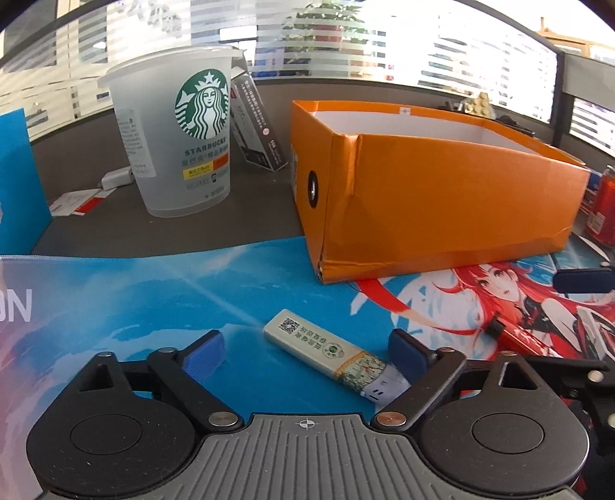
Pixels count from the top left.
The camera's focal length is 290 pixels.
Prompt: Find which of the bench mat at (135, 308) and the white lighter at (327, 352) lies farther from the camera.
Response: the bench mat

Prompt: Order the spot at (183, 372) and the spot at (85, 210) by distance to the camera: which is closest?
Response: the spot at (183, 372)

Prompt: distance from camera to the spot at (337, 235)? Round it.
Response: about 7 inches

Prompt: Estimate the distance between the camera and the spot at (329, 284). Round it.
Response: about 8 inches

